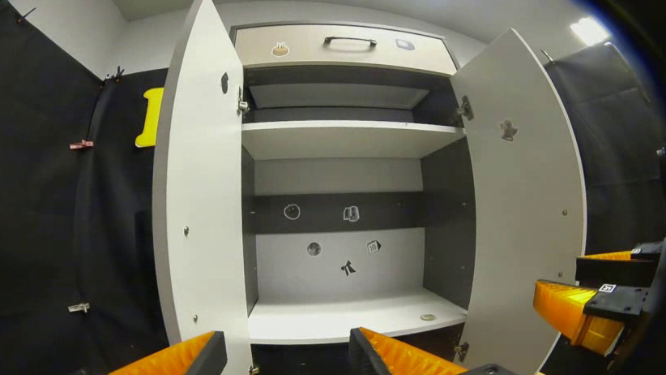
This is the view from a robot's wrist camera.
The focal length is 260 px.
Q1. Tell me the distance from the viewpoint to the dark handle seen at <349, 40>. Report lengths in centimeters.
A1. From the lens, the dark handle seen at <349, 40> is about 50.6 cm away.

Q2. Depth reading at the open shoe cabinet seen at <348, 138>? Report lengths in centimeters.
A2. The open shoe cabinet seen at <348, 138> has a depth from the camera of 56.4 cm.

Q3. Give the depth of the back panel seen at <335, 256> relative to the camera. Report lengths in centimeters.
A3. In camera coordinates, the back panel seen at <335, 256> has a depth of 70.1 cm.

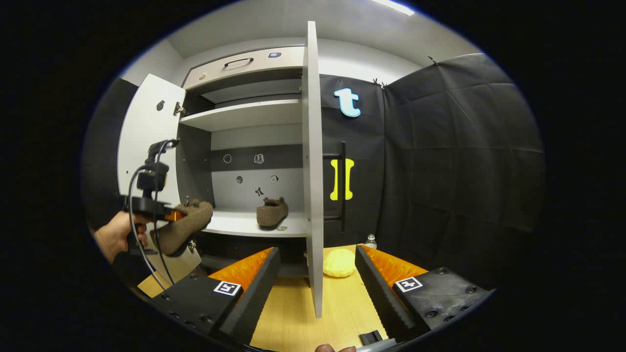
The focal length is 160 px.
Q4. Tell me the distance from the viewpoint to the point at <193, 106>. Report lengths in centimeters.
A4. From the lens, the point at <193, 106> is about 43.9 cm away.

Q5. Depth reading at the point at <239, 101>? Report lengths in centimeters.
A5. The point at <239, 101> has a depth from the camera of 62.8 cm.

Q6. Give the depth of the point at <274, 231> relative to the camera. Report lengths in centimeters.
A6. In camera coordinates, the point at <274, 231> has a depth of 46.8 cm.

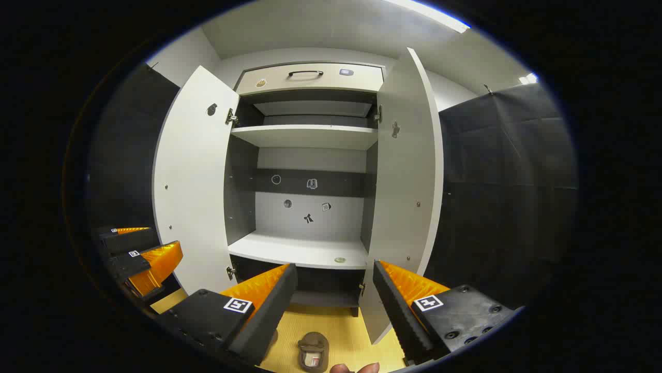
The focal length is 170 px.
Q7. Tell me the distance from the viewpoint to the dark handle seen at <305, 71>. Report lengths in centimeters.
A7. From the lens, the dark handle seen at <305, 71> is about 40.1 cm away.

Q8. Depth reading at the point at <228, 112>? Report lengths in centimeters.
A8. The point at <228, 112> has a depth from the camera of 38.9 cm.

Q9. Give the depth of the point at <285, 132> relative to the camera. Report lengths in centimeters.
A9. In camera coordinates, the point at <285, 132> has a depth of 48.3 cm.

